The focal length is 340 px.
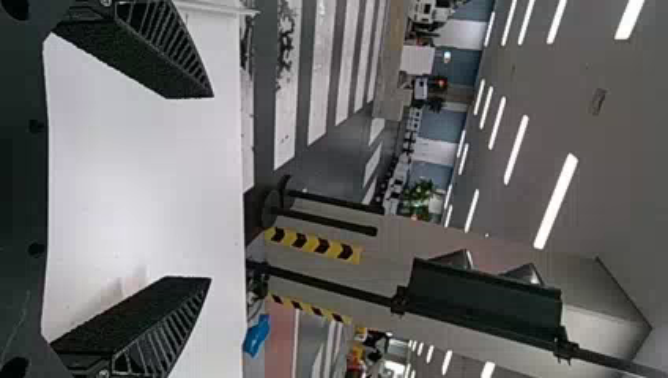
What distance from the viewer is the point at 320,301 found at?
112.34 inches

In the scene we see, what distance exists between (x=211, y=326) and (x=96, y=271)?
354 mm

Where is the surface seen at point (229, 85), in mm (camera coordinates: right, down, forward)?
(-189, -183, 613)

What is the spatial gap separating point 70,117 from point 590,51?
494.9 centimetres

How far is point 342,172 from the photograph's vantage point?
17.059ft

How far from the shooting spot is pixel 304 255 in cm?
278.4

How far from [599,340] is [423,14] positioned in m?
7.789

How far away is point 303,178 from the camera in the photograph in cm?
346.8

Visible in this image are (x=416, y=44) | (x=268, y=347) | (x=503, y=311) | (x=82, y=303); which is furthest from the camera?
(x=416, y=44)

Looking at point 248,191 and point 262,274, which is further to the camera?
point 262,274

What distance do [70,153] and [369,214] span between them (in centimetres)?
299.9

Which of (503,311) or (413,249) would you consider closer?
(503,311)

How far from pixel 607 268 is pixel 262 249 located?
2781 mm

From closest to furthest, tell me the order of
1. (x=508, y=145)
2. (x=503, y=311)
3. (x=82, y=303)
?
(x=82, y=303) → (x=503, y=311) → (x=508, y=145)

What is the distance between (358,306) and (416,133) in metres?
13.426

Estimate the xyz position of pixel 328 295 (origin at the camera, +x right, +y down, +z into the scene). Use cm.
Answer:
(-4.7, 89.0, 281.3)

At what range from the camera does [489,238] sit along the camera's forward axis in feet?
9.854

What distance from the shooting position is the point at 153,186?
48.5 cm

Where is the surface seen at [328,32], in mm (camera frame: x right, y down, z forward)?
(-55, -1501, 3290)

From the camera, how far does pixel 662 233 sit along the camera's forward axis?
2.214 meters

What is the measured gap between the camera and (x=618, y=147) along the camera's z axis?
9.492ft

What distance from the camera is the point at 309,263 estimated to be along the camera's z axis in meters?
2.787

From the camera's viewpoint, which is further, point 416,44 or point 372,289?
point 416,44
